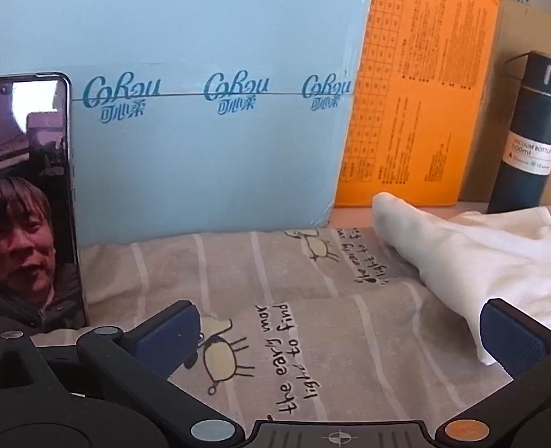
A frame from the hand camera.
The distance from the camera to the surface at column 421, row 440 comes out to six centimetres.
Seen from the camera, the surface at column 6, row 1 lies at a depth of twenty centimetres.
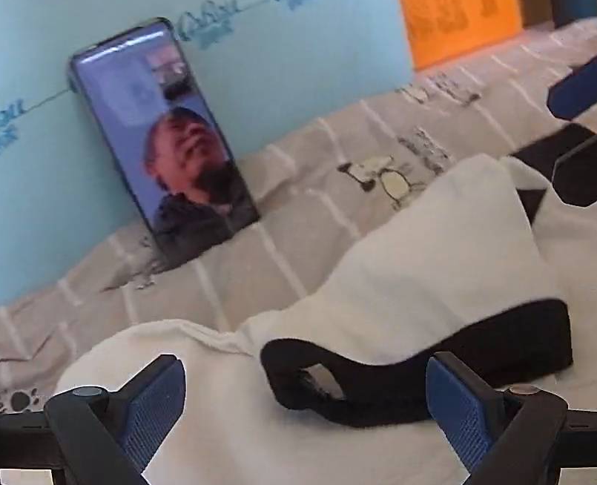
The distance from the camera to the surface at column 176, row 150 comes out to thirty-six centimetres.
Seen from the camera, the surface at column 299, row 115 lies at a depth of forty-five centimetres.
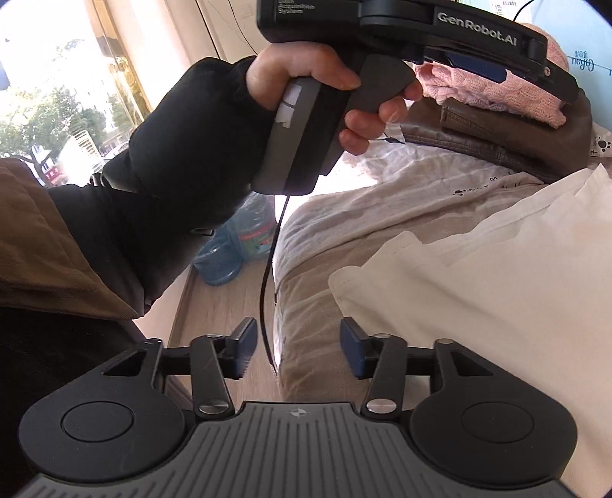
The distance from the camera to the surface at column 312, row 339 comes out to eighteen centimetres.
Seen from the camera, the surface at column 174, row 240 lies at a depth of twenty-two centimetres.
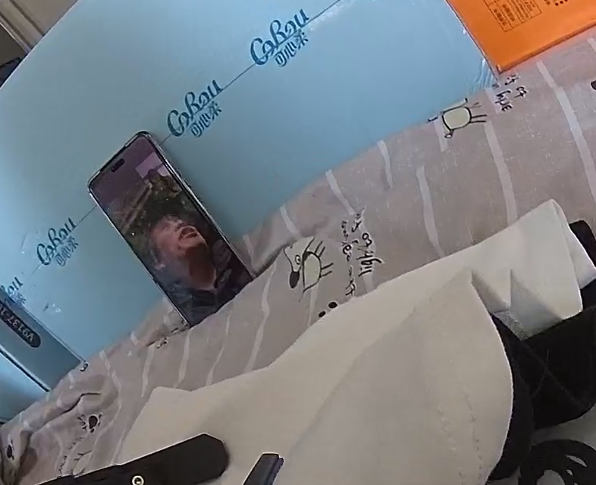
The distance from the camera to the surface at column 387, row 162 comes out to forty-three centimetres.
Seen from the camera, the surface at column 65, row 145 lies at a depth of forty-six centimetres.
